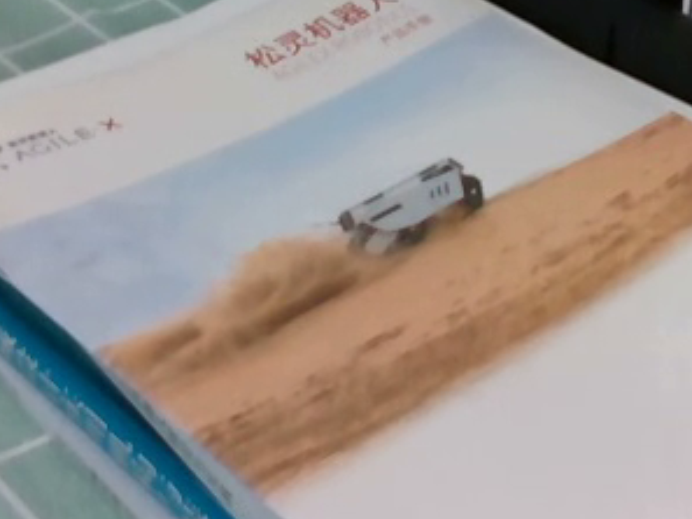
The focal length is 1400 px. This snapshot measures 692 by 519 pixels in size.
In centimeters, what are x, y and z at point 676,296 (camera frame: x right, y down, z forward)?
(9.3, 1.1, 39.0)

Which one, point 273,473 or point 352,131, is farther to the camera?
point 352,131

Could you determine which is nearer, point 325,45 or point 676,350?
point 676,350

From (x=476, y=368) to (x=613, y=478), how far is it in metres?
0.048

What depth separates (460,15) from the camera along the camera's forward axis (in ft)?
1.675

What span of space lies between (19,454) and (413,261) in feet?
0.426

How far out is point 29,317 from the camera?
16.09 inches

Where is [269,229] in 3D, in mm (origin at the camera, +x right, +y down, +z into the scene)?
(-23, -9, 417)

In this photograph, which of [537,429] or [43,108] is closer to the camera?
[537,429]

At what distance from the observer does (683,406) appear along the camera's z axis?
14.12 inches

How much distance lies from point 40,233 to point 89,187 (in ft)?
0.084

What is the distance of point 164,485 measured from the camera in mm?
374

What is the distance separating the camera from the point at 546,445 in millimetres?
348

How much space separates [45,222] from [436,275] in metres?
0.118

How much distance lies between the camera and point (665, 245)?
0.407 metres

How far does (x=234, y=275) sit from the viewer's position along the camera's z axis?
1.316 ft

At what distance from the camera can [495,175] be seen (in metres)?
0.434

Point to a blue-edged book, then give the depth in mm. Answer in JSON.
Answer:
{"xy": [80, 392], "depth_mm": 390}
